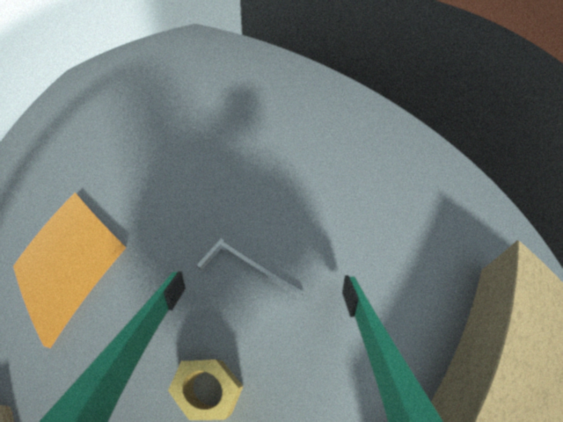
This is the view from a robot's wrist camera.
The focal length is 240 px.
<question>Determine the lateral and vertical displacement of the end effector required to align it with the tile at x=64, y=266 in the tool frame. Round it. Spell it out.</question>
<answer>Left: thirteen centimetres and down: zero centimetres.</answer>
<question>Determine the lateral and vertical displacement of the end effector required to align it with the nut at x=188, y=395 in the tool frame. Round it. Spell it out.</question>
<answer>Left: three centimetres and down: three centimetres.</answer>
<question>Determine the lateral and vertical displacement of the end effector required to align it with the spot at x=89, y=130 in the tool frame. Round it. Spell it out.</question>
<answer>Left: twenty-four centimetres and up: nine centimetres.</answer>
<question>Determine the lateral and vertical displacement of the end effector required to align it with the spot at x=149, y=89 in the tool frame. Round it. Spell it out.</question>
<answer>Left: nineteen centimetres and up: fifteen centimetres.</answer>
<question>Determine the lateral and vertical displacement of the end effector required to align it with the spot at x=356, y=210 in the tool frame. Round it. Spell it out.</question>
<answer>Right: six centimetres and up: two centimetres.</answer>
